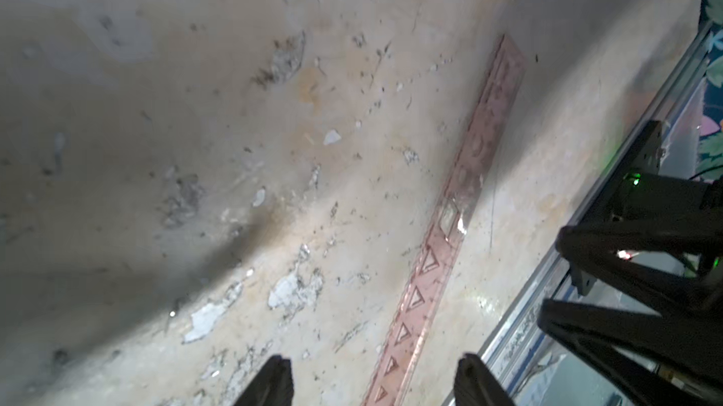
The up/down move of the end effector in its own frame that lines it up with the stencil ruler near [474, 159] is 1 cm up.
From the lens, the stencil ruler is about 19 cm away.
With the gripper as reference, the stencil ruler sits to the right.
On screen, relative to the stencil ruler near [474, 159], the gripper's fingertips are lower.
